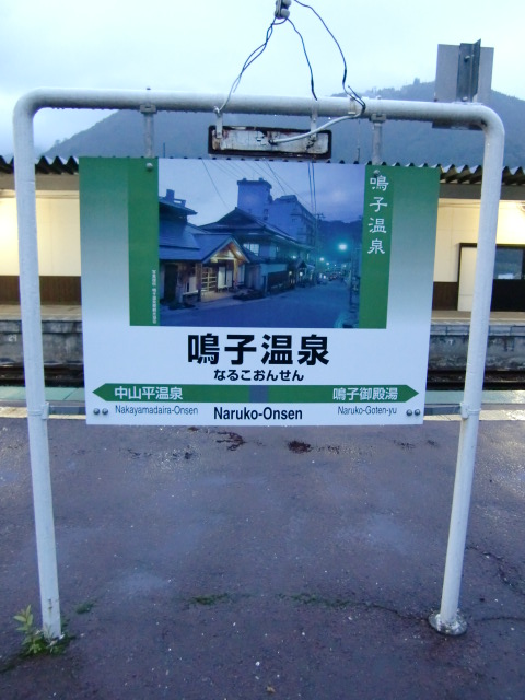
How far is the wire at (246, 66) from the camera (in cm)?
179.1
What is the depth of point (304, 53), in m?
1.783
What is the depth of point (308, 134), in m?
1.797
